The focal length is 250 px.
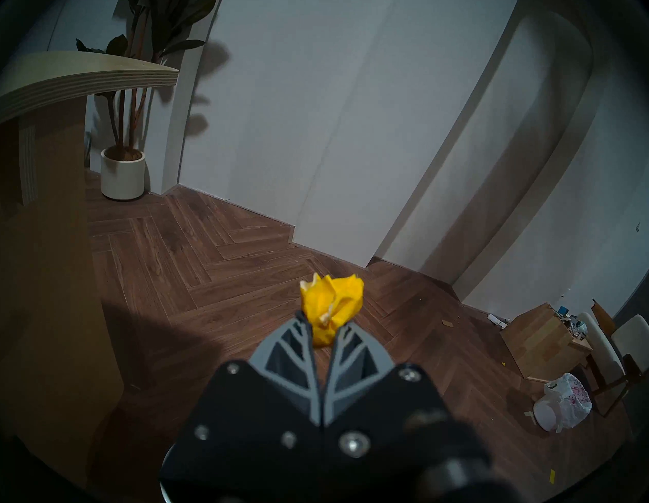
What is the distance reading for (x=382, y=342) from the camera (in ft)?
3.643

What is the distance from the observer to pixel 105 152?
1041 mm

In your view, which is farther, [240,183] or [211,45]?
[240,183]

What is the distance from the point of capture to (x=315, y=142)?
1.351 metres

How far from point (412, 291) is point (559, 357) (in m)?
0.984

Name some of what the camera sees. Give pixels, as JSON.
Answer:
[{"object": "yellow scrap", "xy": [332, 308]}]

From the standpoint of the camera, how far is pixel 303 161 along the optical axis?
4.619 ft

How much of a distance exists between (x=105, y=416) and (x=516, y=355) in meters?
2.020

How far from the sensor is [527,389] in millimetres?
1239

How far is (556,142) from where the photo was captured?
1297mm

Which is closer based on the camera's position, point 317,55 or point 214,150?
point 317,55

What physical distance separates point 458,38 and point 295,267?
132.0 centimetres

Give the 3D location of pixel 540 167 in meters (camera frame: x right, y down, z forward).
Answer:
(1.390, -0.539, 1.390)

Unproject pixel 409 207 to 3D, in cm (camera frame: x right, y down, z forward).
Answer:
(54.0, -28.0, 156.7)

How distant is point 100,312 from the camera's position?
375 millimetres

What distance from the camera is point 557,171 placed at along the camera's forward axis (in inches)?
49.83

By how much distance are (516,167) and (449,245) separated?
0.654 meters

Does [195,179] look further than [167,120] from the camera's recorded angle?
Yes
